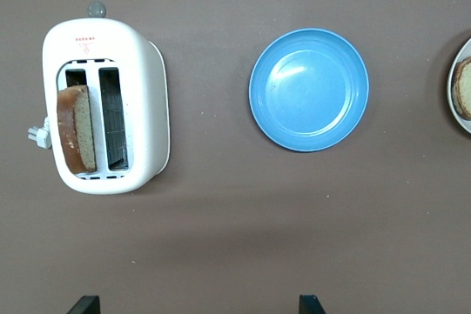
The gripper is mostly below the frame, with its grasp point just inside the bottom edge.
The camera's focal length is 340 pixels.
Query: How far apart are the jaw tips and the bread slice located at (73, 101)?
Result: 30.1 centimeters
